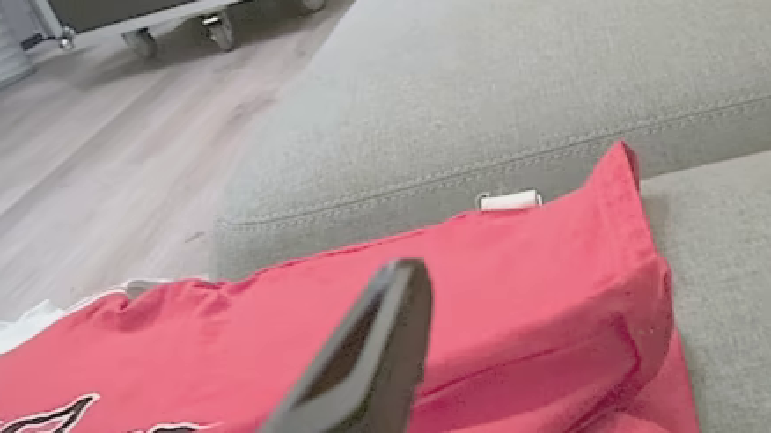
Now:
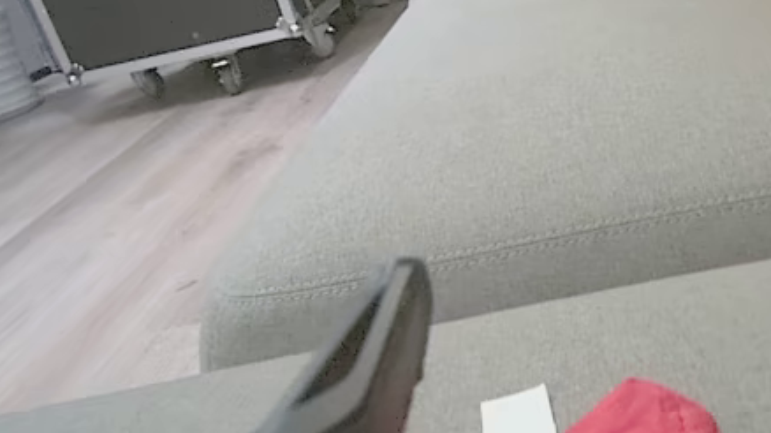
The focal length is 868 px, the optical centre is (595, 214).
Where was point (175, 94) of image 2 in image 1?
[168, 54]
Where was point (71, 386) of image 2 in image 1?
hidden
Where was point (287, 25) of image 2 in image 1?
out of view
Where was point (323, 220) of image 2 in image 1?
[321, 147]
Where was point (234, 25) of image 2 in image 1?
out of view
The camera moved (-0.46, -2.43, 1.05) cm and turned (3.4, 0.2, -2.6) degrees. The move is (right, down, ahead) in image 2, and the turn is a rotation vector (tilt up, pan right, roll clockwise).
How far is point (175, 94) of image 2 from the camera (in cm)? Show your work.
In image 1: (168, 54)
Lens distortion: small
With the camera's turn undone = (168, 54) rotated by (-3.4, -0.2, 2.6) degrees = (175, 87)
Shift in y = 87 - 94 = -7 px, too small to triangulate
Estimated depth ≈ 275.0 cm
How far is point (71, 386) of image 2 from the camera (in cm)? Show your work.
In image 1: hidden, so can't triangulate
Estimated depth ≈ 118.4 cm
